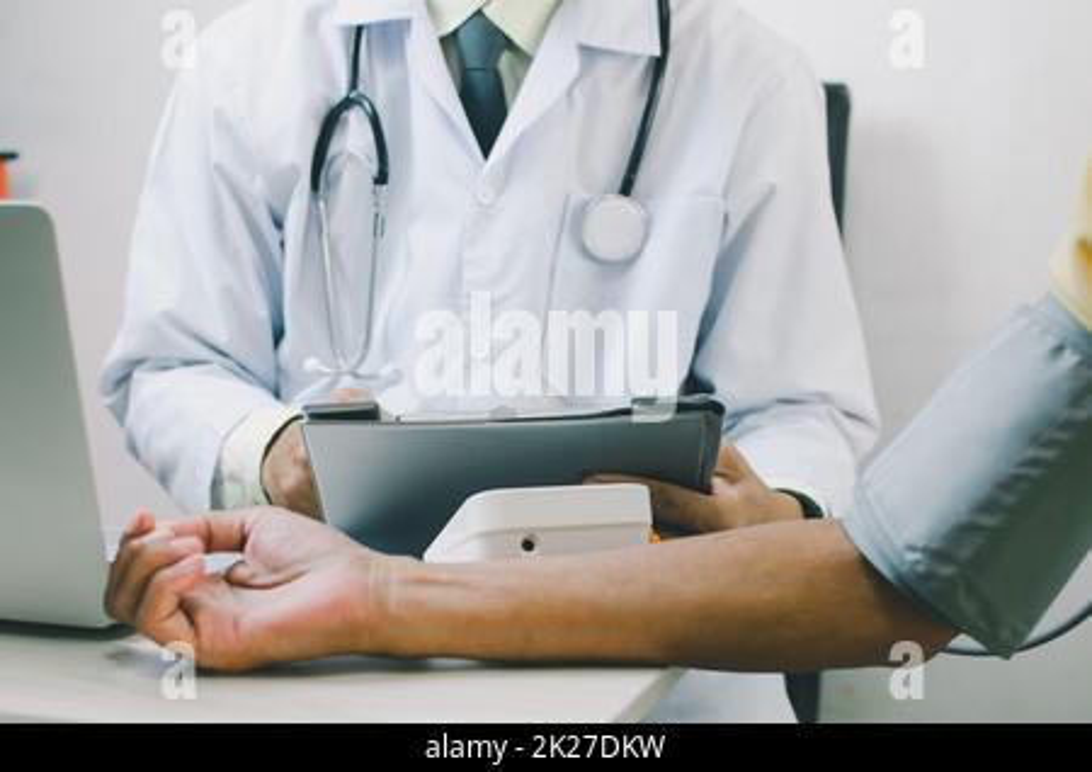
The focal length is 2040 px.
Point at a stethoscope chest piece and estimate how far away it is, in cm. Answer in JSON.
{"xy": [615, 229], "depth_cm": 135.4}
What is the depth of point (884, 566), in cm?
90.9
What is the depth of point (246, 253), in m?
1.411
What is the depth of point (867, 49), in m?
1.714
